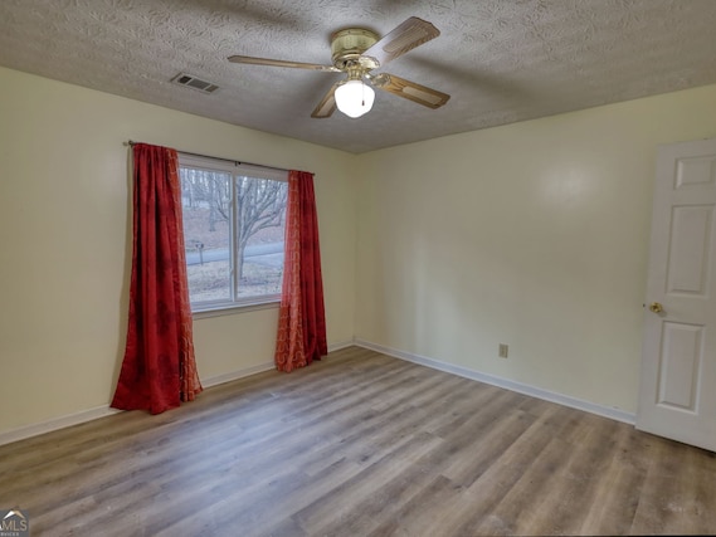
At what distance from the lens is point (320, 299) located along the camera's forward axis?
4.04 meters

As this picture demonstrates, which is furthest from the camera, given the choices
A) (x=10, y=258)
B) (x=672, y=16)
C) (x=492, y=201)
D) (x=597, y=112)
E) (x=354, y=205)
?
(x=354, y=205)

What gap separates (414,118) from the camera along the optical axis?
313cm

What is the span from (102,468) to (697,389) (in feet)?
12.7

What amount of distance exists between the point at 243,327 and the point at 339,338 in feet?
4.50

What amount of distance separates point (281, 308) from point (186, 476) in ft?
6.41

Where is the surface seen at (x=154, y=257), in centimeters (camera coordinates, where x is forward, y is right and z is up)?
(276, -162, 9)

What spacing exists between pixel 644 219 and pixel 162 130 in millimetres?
3854

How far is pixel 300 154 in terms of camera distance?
12.8 feet

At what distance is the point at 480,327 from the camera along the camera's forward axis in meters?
3.53

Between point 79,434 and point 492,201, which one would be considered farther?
point 492,201

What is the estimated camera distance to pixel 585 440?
2.47 meters

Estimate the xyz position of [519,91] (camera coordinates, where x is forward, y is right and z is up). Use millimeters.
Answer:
(2568, 1167, 1287)

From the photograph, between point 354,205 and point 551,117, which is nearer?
point 551,117

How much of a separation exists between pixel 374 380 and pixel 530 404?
4.58 ft

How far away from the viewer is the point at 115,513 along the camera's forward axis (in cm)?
172

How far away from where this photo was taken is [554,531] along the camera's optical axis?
167 centimetres

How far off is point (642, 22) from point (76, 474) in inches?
152

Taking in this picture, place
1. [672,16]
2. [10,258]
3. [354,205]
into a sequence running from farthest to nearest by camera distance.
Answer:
[354,205] → [10,258] → [672,16]

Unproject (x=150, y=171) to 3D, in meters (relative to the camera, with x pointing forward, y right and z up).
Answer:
(2.75, -1.65, 0.77)

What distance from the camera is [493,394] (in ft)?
10.6

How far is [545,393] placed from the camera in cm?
315
